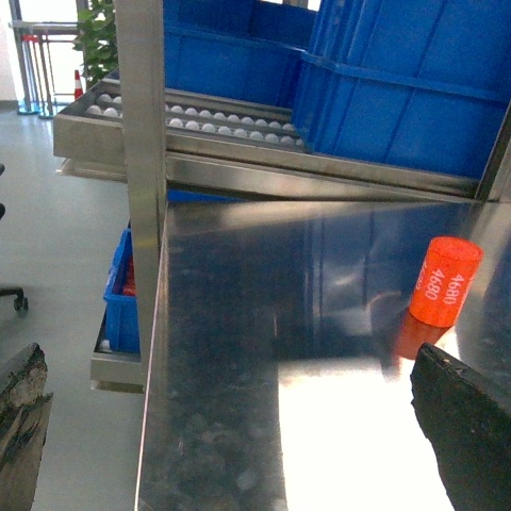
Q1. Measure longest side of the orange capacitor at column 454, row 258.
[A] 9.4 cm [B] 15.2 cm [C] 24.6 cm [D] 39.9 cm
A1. [A] 9.4 cm

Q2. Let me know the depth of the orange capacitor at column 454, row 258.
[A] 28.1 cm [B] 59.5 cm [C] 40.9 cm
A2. [C] 40.9 cm

